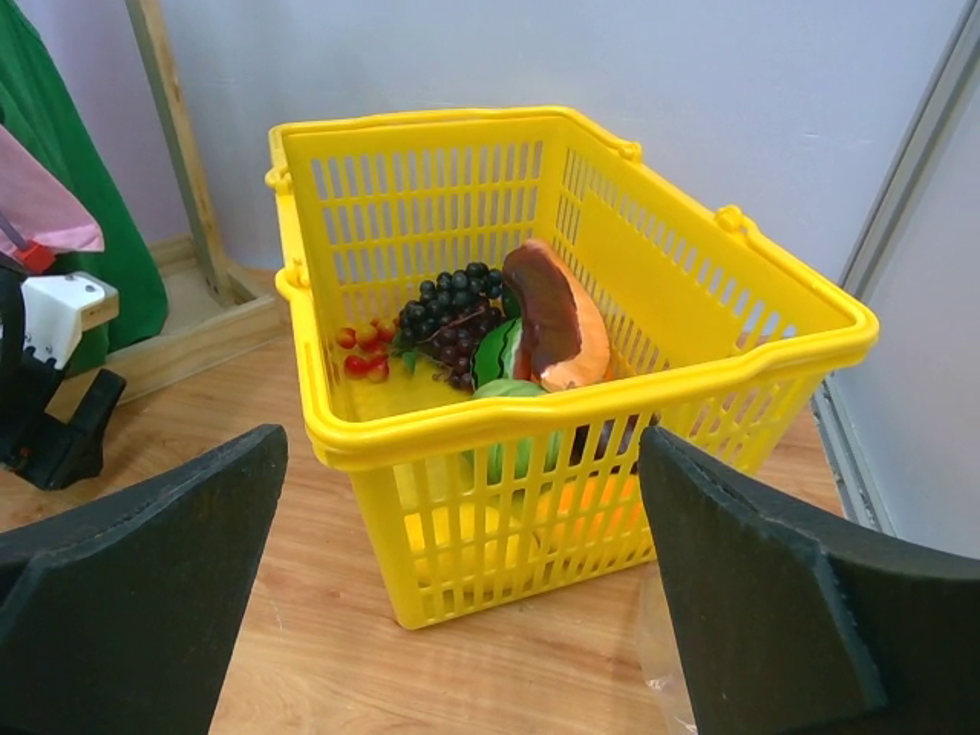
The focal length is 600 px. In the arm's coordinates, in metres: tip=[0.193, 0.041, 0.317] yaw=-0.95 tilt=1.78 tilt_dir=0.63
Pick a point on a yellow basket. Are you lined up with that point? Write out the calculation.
Yellow basket: pixel (726, 329)
Going straight down, the gripper lands: below the picture
Gap right in the picture: about 0.190 m
Gap up in the picture: about 0.260 m
Picture right, in the arm's axes = (cos(yaw), sin(yaw)) = (cos(-0.95), sin(-0.95)) = (0.582, -0.813)
Picture up, in the arm's axes = (-sin(yaw), cos(yaw)) = (0.813, 0.582)
Move = gap right * picture right + gap up * picture up = 0.190 * (0.582, -0.813) + 0.260 * (0.813, 0.582) = (0.322, -0.003) m
New position = tip + move = (0.193, 0.041) + (0.322, -0.003) = (0.515, 0.038) m
Length of the move = sqrt(0.322^2 + (-0.003)^2) = 0.322 m
Lined up (within 0.02 m)? 0.322 >= 0.02, so no
